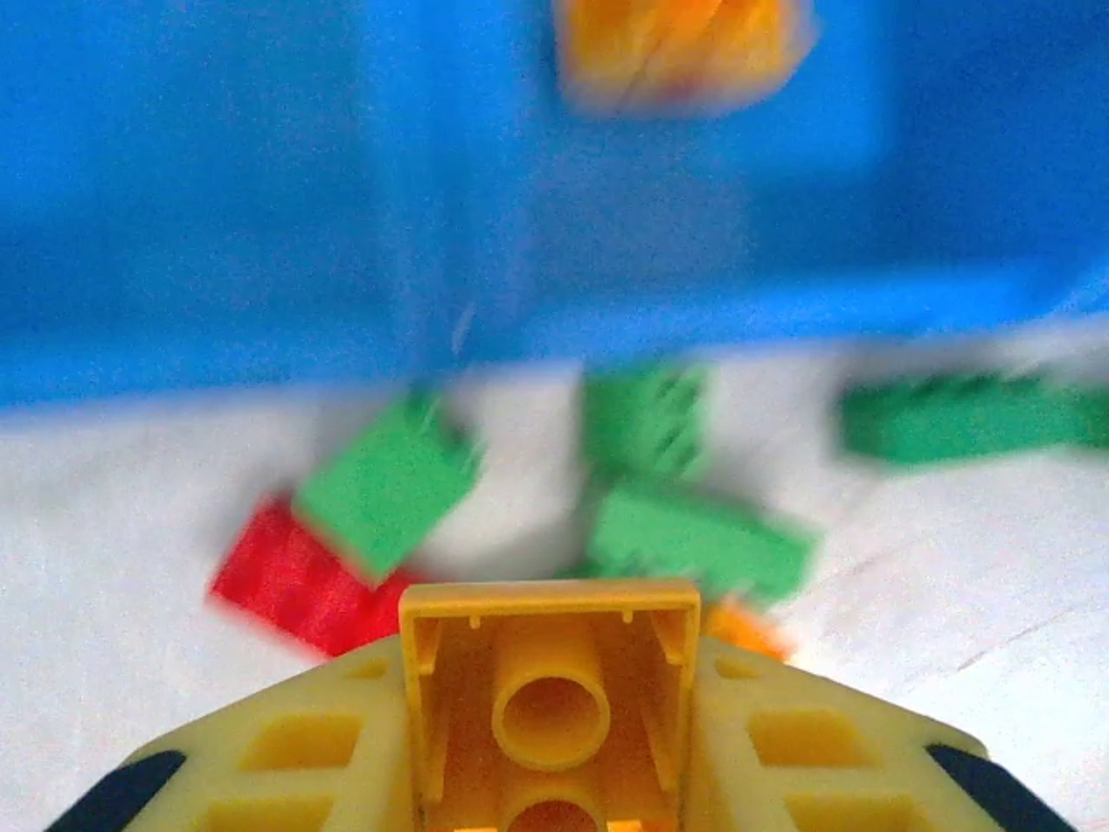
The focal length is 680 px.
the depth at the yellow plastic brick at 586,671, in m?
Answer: Roughly 0.074 m.
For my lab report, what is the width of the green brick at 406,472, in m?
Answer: Roughly 0.030 m.
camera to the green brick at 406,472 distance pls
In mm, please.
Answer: Roughly 177 mm.
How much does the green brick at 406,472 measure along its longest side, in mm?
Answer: Roughly 42 mm.
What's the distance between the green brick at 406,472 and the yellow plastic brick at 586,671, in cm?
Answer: Roughly 11.1 cm.
